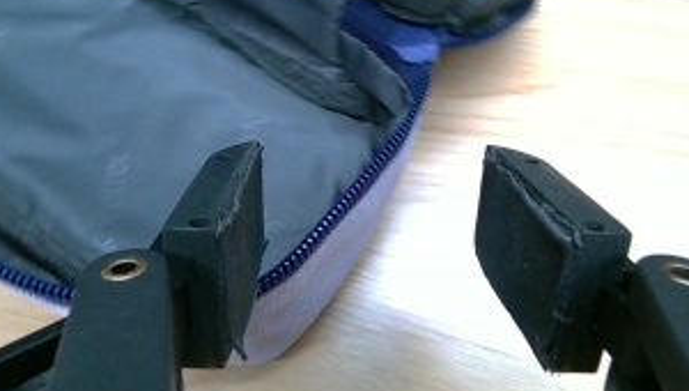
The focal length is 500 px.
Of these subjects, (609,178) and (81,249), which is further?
(609,178)

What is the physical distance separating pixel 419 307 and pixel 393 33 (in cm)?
8.4

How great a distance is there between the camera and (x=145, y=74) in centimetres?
17.0

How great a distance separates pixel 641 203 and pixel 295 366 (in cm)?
11.6

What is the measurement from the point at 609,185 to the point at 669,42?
7.5 centimetres

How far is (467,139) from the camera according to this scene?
0.547 ft

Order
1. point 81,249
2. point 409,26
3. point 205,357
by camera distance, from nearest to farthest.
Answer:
point 205,357
point 81,249
point 409,26

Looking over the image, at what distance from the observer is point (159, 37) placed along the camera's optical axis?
0.582ft

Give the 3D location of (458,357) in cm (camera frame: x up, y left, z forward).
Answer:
(-4.2, -3.0, 13.4)

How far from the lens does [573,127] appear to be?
0.558 ft

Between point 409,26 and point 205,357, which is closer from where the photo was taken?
point 205,357

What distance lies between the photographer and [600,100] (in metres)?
0.18

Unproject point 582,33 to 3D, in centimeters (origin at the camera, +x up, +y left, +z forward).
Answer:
(6.2, -9.2, 19.1)

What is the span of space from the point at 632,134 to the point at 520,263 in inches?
4.59

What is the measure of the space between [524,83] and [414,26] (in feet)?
0.16

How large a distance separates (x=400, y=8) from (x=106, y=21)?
0.11 metres

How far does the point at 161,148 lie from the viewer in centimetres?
15.6

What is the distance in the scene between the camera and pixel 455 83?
0.582 ft

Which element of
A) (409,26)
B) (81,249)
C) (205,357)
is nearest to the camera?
(205,357)

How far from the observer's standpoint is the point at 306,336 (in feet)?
0.44

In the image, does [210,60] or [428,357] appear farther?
[210,60]

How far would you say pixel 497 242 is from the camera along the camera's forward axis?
90mm

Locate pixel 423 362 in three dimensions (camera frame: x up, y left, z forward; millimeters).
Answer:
(-43, -21, 134)
